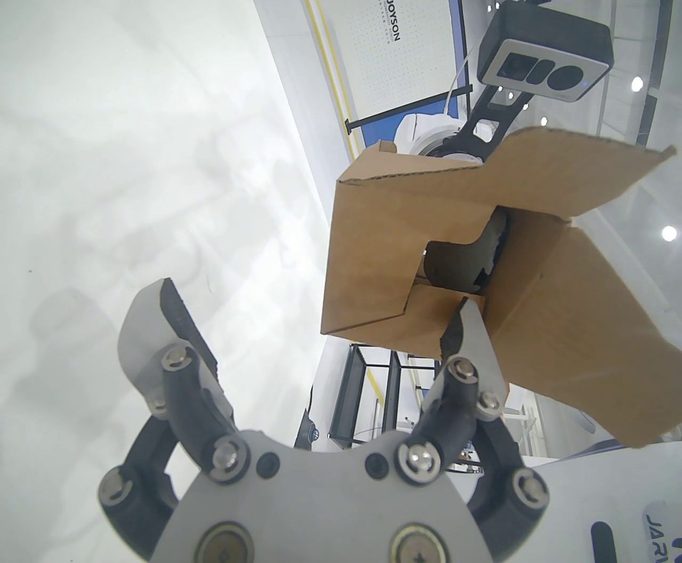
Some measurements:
1. Out of the spot at (99, 72) and the spot at (329, 538), which one is the farther away?
[A] the spot at (329, 538)
[B] the spot at (99, 72)
[B] the spot at (99, 72)
2. depth check: the spot at (189, 380) vs the spot at (102, 472), which is farther
[A] the spot at (189, 380)
[B] the spot at (102, 472)
[B] the spot at (102, 472)
3. What's the range from the camera to the spot at (203, 159)?
[A] 5.5 inches
[B] 10.5 inches
[C] 2.9 inches
[B] 10.5 inches
4. Of the spot at (393, 201) and the spot at (284, 346), which is a longer way from the camera?
[A] the spot at (393, 201)
[B] the spot at (284, 346)
[B] the spot at (284, 346)
